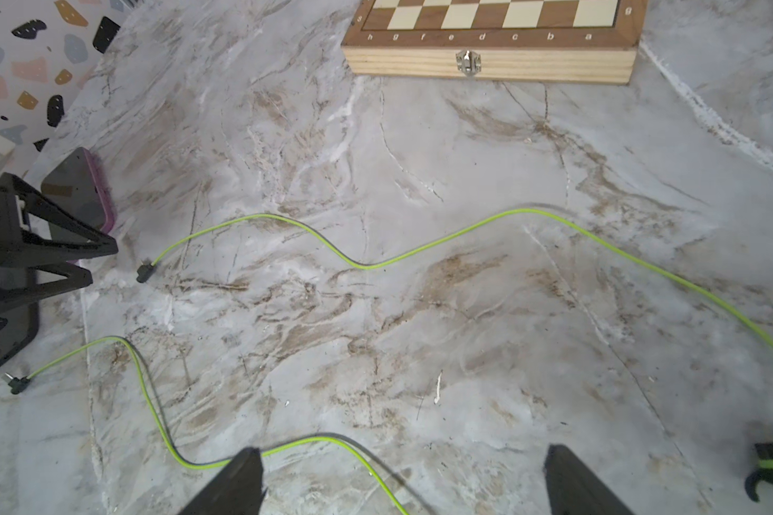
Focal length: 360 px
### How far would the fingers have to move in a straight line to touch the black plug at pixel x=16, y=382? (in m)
0.439 m

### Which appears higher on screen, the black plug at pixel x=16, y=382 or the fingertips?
the black plug at pixel x=16, y=382

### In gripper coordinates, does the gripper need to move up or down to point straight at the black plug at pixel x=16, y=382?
down

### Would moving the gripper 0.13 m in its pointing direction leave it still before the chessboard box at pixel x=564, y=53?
yep

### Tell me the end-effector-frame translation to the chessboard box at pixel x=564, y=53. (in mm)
right by 113 mm / up by 100 mm / forward by 230 mm

